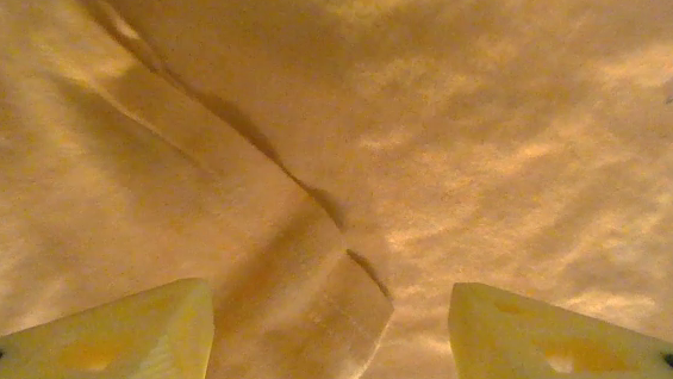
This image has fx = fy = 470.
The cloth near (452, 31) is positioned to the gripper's right.
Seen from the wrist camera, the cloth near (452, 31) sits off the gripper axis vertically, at 3.8 centimetres up.
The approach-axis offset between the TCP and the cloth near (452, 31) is 6.8 centimetres.
